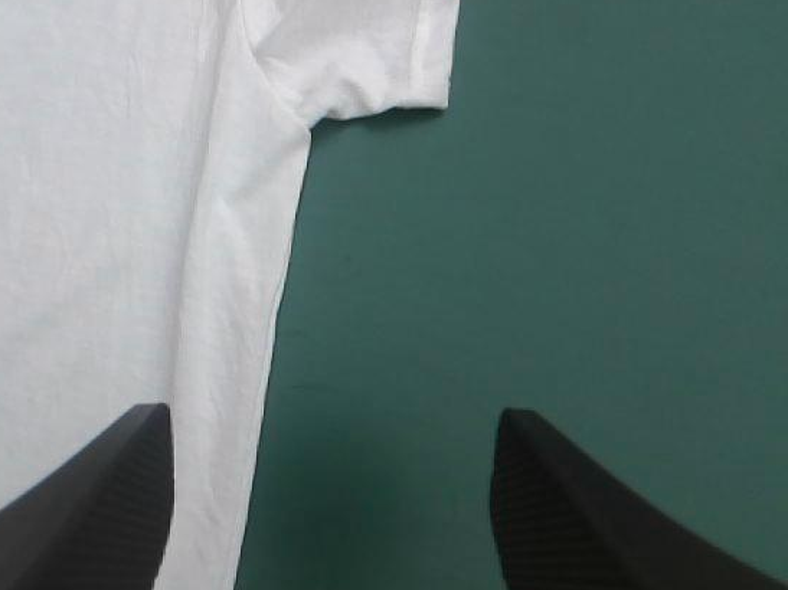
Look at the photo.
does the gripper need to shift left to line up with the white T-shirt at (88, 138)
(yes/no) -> yes
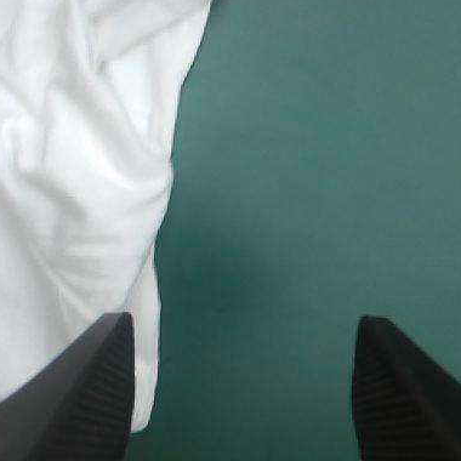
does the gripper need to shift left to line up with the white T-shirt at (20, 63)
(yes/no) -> yes
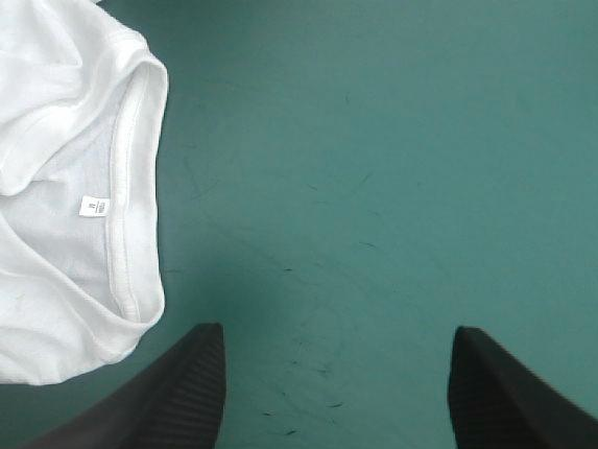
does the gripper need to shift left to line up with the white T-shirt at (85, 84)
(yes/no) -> yes
